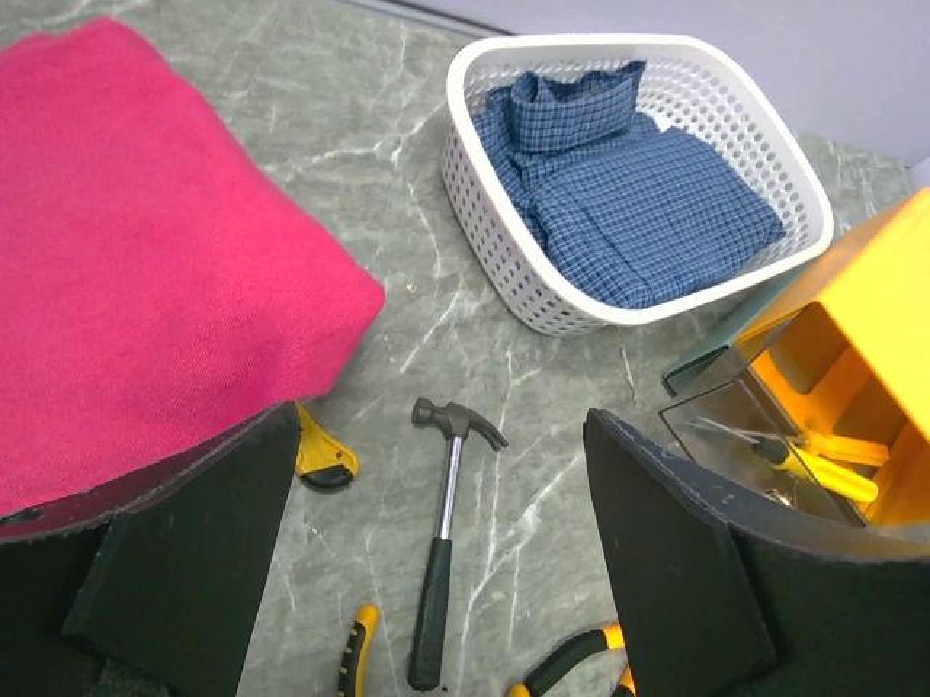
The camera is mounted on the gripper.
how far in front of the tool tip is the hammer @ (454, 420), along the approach 4.7 inches
